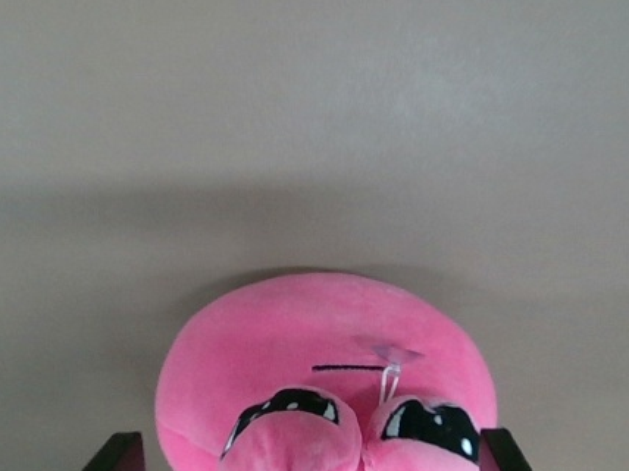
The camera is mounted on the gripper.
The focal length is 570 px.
The arm's lateral step to align the jaws with the toy seen at x=325, y=445 is 0.2 centimeters to the right.
In the pointing direction, the distance still to close between the jaws and the toy seen at x=325, y=445 is 4.8 centimeters.
